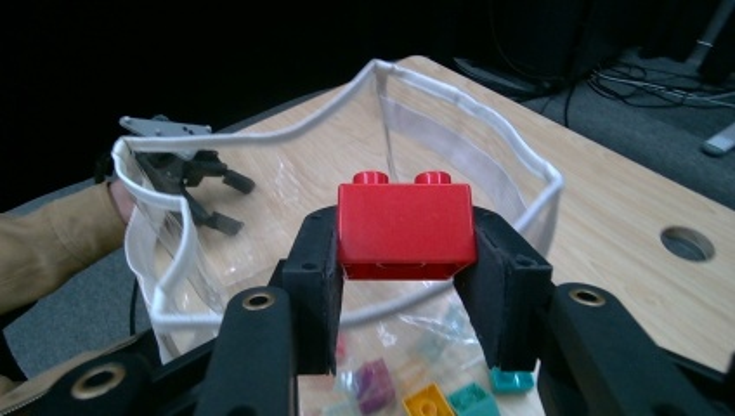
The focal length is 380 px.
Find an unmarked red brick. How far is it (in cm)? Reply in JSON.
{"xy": [403, 227], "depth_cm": 9.1}
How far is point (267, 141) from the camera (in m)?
0.261
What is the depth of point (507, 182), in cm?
26.7
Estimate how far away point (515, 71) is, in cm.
173.0
